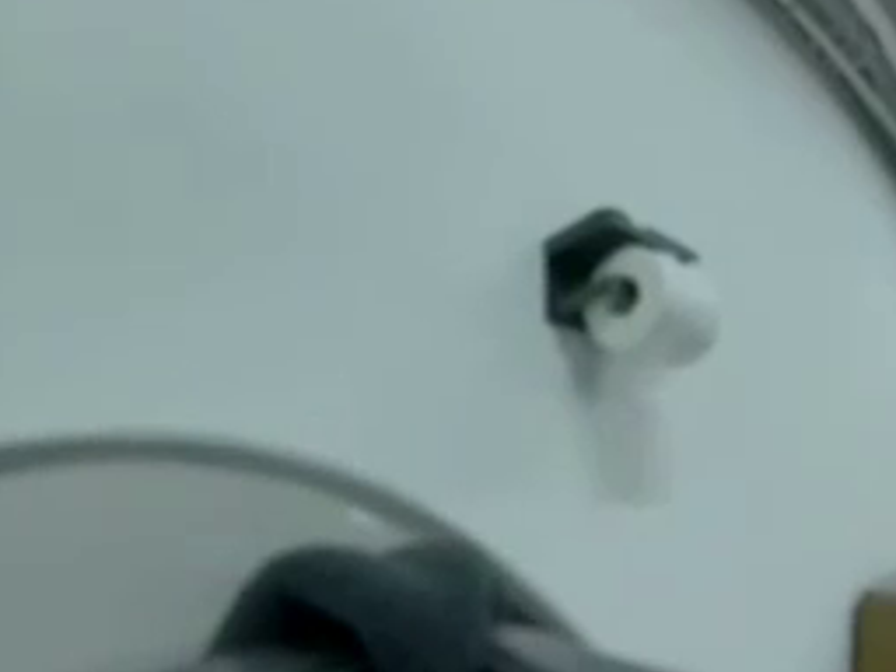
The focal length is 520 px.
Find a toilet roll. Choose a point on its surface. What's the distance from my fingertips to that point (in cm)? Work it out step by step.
Where the fingertips would meet: pixel (449, 611), depth ~ 11.0 cm
Toilet roll: pixel (656, 309), depth ~ 44.5 cm
Forward = object depth - fingertip depth = 44.5 - 11.0 = 33.5 cm
Right of the fingertips ~ 20.9 cm
Down from the fingertips ~ -10.7 cm
Straight-line distance = sqrt(forward**2 + right**2 + down**2) = sqrt(33.5**2 + 20.9**2 + (-10.7)**2) = 40.9 cm
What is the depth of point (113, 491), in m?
0.09
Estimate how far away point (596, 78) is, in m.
0.69
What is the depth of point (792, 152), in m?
1.12
